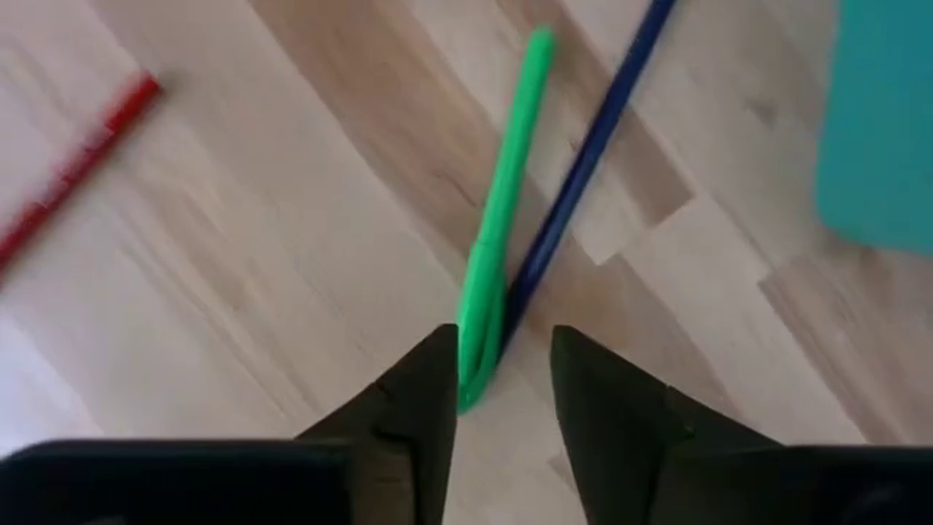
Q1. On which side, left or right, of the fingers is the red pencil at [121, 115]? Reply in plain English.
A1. Aligning the TCP with the red pencil at [121, 115] requires a shift to the left.

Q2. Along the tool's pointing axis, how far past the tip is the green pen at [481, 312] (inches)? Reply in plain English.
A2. Moving straight along its axis, the tool tip reaches the level of the green pen at [481, 312] after 2.0 inches.

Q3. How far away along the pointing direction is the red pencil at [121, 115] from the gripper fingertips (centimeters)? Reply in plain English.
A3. Looking down the gripper's axis, the fingertips are behind the red pencil at [121, 115] by 7.3 centimeters.

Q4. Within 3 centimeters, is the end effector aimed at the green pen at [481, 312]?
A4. yes

